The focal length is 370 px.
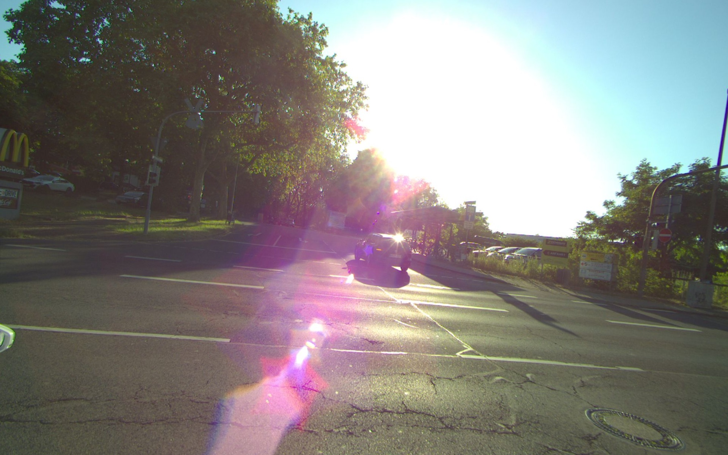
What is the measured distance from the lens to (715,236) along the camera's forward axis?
1827 centimetres

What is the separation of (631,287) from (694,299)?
281cm

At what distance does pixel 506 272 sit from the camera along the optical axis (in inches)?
816

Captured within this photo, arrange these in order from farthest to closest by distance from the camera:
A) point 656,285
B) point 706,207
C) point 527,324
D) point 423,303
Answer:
1. point 656,285
2. point 706,207
3. point 423,303
4. point 527,324

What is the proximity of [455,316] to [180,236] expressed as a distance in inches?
597

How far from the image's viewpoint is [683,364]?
6350 millimetres

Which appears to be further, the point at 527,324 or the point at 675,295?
the point at 675,295

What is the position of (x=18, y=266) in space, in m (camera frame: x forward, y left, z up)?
(7.49, 6.97, -0.56)

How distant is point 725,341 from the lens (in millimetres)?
9544

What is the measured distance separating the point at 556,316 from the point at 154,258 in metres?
11.5

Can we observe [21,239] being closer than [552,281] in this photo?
Yes

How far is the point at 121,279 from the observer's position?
746cm

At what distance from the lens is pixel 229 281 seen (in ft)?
28.8

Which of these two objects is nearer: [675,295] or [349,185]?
[675,295]

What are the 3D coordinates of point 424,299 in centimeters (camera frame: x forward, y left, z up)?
(955, -150, -153)

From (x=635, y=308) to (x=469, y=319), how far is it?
420 inches

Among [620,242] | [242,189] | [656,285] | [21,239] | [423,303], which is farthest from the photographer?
[242,189]

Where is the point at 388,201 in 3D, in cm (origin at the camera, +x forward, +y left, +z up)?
(5753, -348, 539)

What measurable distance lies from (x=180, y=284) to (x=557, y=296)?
1345 cm

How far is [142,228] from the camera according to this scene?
18644 millimetres

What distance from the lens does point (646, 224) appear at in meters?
19.6

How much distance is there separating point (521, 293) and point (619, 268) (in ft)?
29.6

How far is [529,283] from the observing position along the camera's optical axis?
58.5 ft
